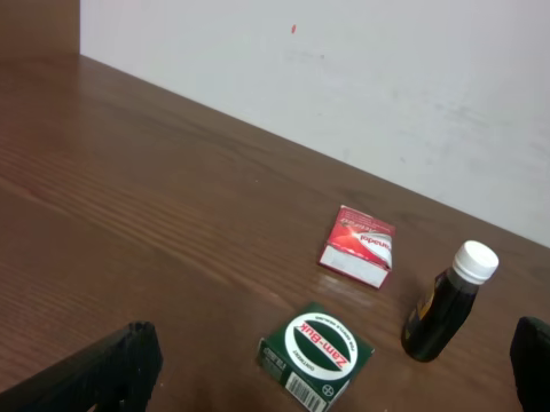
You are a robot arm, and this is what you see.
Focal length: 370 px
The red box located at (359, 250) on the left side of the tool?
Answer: no
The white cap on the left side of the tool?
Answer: no
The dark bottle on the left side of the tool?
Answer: no
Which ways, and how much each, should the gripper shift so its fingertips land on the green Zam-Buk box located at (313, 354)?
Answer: left by 1.0 cm; down by 13.3 cm; forward by 11.6 cm
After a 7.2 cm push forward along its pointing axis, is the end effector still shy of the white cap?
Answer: yes
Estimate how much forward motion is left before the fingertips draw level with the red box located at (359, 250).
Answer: 24.3 cm
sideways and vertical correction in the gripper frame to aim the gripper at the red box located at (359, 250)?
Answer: right by 3.1 cm; down by 12.9 cm
